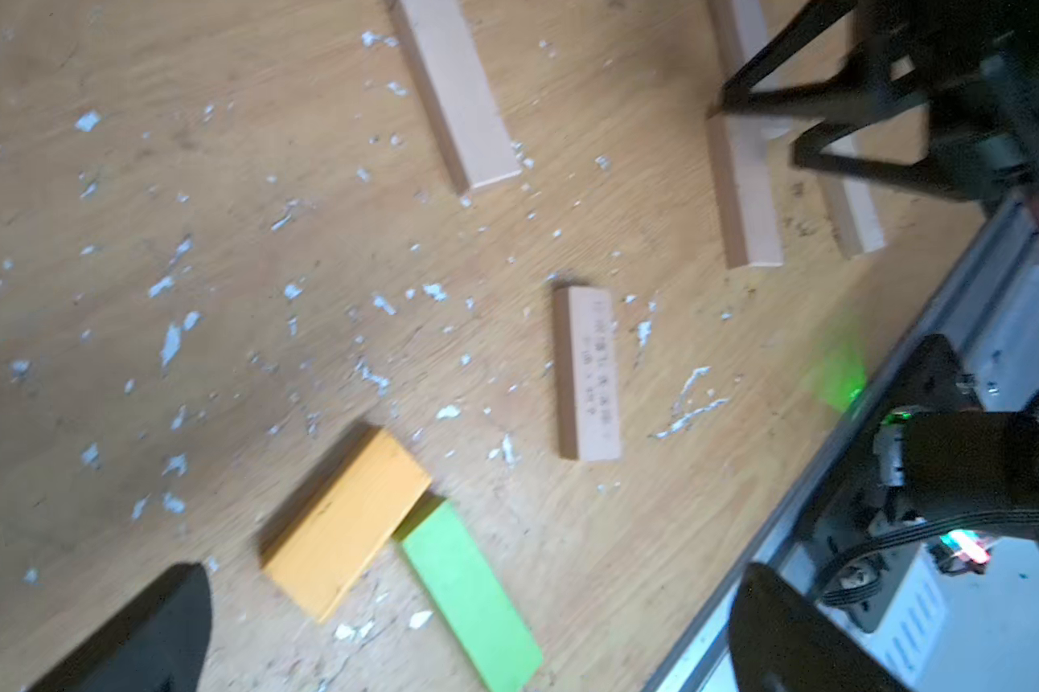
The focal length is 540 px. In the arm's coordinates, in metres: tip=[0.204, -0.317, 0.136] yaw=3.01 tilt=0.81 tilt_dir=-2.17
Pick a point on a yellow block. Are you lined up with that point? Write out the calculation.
Yellow block: pixel (323, 552)
Spot straight below the gripper: (325, 509)
Offset right in the picture: about 0.001 m
Offset up in the picture: about -0.014 m
Picture right, in the arm's axes = (cos(yaw), sin(yaw)) = (cos(3.01), sin(3.01)) = (-0.991, 0.131)
Picture up, in the arm's axes = (-sin(yaw), cos(yaw)) = (-0.131, -0.991)
Move = offset right * picture right + offset up * picture up = 0.001 * (-0.991, 0.131) + (-0.014) * (-0.131, -0.991) = (0.001, 0.014) m
Target = tip + move = (0.204, -0.317) + (0.001, 0.014) = (0.205, -0.303) m
Length of the move = sqrt(0.001^2 + 0.014^2) = 0.014 m
Lined up (within 0.02 m)? 0.014 < 0.02, so yes
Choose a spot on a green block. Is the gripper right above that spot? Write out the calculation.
Green block: pixel (490, 629)
Spot straight below the gripper: (325, 509)
Offset right in the picture: about 0.068 m
Offset up in the picture: about -0.047 m
Picture right, in the arm's axes = (cos(yaw), sin(yaw)) = (cos(3.01), sin(3.01)) = (-0.991, 0.131)
Picture up, in the arm's axes = (-sin(yaw), cos(yaw)) = (-0.131, -0.991)
Move = offset right * picture right + offset up * picture up = 0.068 * (-0.991, 0.131) + (-0.047) * (-0.131, -0.991) = (-0.061, 0.055) m
Target = tip + move = (0.204, -0.317) + (-0.061, 0.055) = (0.143, -0.262) m
Length of the move = sqrt((-0.061)^2 + 0.055^2) = 0.082 m
Lined up (within 0.02 m)? 0.082 >= 0.02, so no
